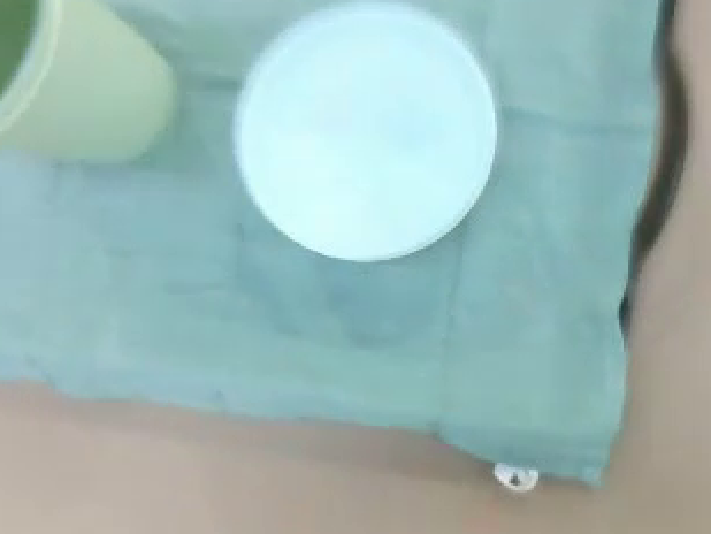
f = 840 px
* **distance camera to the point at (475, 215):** 40.5 cm
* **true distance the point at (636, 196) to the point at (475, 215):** 7.9 cm
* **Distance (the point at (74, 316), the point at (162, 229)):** 6.5 cm
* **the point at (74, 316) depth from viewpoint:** 42.7 cm
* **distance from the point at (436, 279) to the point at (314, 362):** 7.2 cm
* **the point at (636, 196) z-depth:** 39.0 cm
